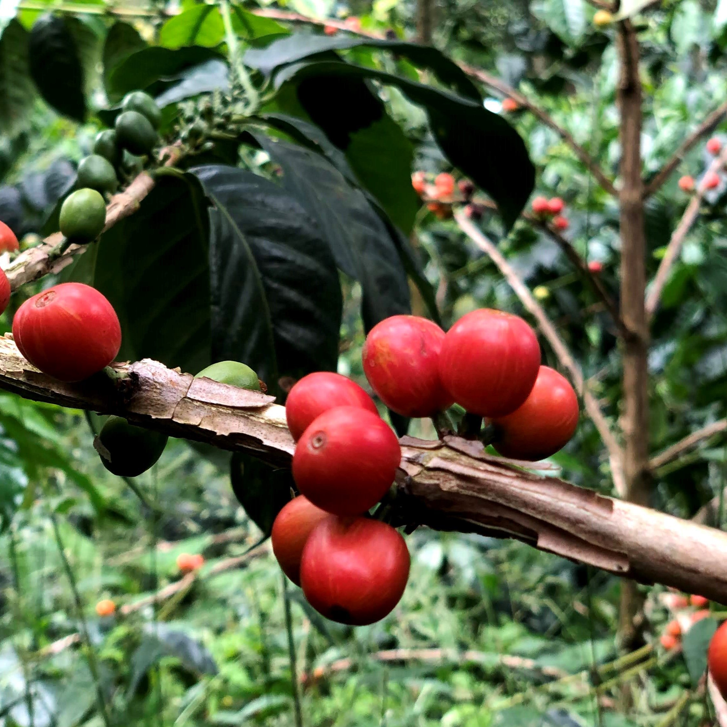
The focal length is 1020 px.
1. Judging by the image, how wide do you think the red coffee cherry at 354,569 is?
14mm
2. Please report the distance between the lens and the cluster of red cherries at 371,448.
126mm
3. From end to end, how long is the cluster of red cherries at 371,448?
46mm
